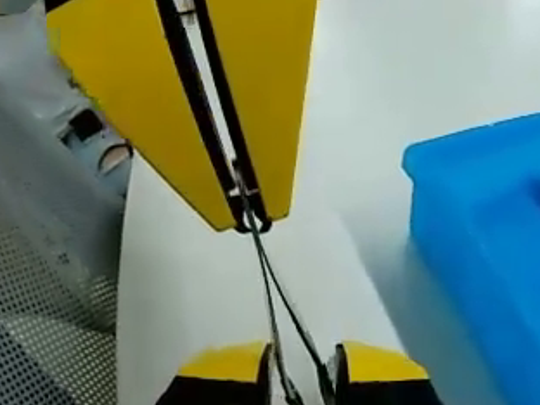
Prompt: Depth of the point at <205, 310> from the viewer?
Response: Close to 184 millimetres.

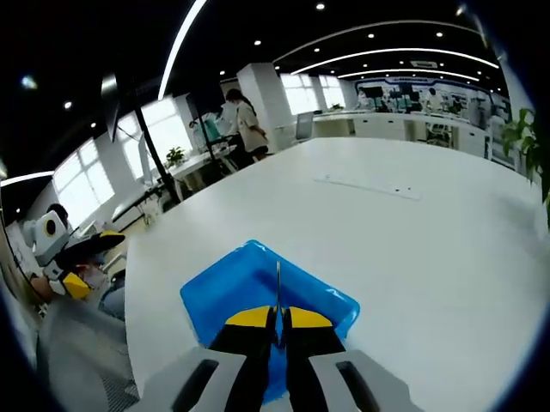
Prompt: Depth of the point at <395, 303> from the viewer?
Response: Close to 156 millimetres.

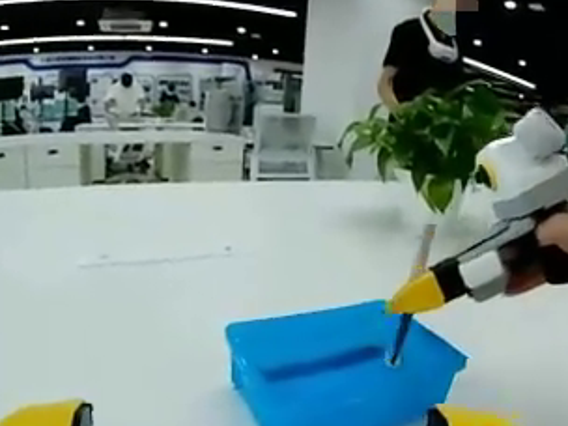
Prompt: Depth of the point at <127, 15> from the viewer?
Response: Close to 4696 millimetres.

